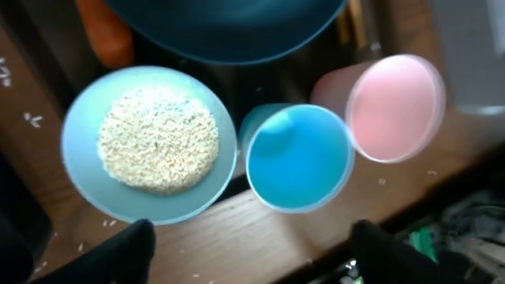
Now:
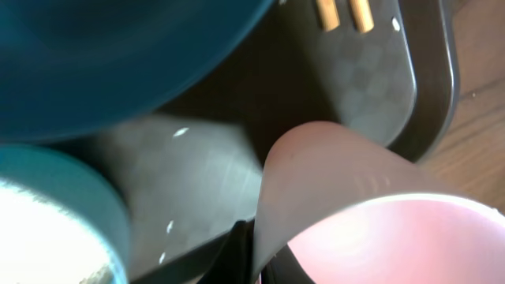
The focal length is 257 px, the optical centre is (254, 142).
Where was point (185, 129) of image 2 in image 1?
[262, 88]
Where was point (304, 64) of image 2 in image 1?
[328, 60]
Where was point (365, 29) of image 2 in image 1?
[359, 46]
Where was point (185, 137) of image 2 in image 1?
[261, 93]
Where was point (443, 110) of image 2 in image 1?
hidden
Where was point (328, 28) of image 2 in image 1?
[341, 43]
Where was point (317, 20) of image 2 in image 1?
[336, 38]
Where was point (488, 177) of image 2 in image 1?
[425, 144]
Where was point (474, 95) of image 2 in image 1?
hidden
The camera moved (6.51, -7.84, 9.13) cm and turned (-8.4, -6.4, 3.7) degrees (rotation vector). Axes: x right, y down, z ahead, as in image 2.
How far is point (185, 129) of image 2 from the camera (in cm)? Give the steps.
Same point in image 1: (262, 88)
Lens distortion: small
Corrected for the turn = (262, 88) rotated by (8.4, 6.4, -3.7) degrees = (287, 45)
Disparity in x = 287 - 185 = 102 px
Pixels from centre = 287 - 254 = 33 px
Depth = (focal length · move right - pixels from centre · move ahead) / disparity = (257 · 6.51 - 33 · 9.13) / 102 = (1673.07 - 301.29) / 102 = 1371.78 / 102 = 13.4 cm
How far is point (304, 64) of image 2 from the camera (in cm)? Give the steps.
Same point in image 1: (328, 60)
Lens distortion: small
Corrected for the turn = (328, 60) rotated by (8.4, 6.4, -3.7) degrees = (359, 5)
Disparity in y = 5 - 64 = -59 px
Pixels from centre = 5 - 142 = -137 px
Depth = (focal length · move down - pixels from centre · move ahead) / disparity = (257 · (-7.84) - (-137) · 9.13) / (-59) = (-2014.88 - (-1250.81)) / (-59) = -764.07 / (-59) = 13.0 cm
